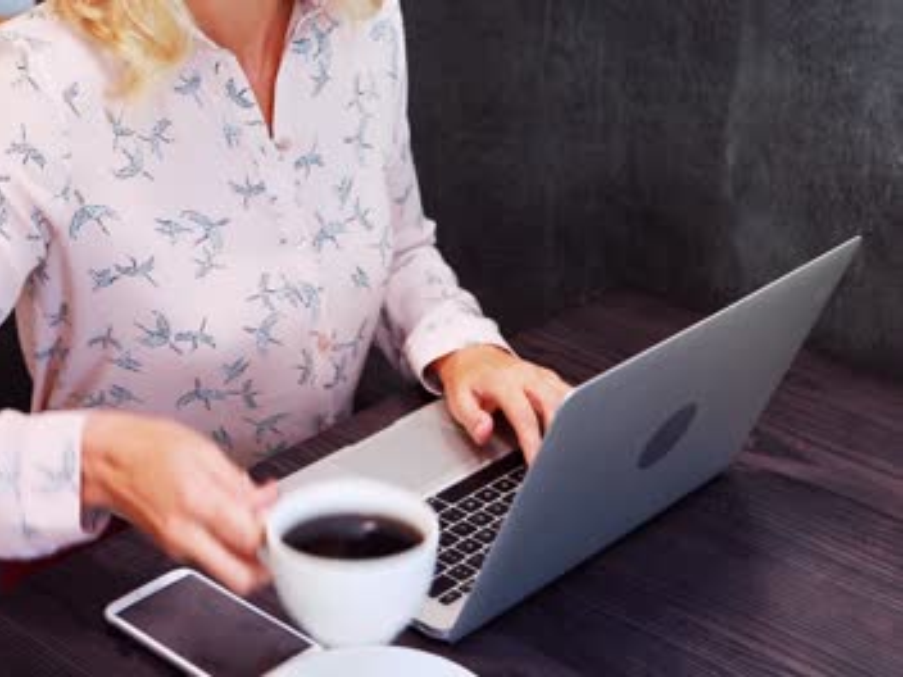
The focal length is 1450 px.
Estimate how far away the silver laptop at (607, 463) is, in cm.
98.6
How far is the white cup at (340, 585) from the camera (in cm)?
71.8
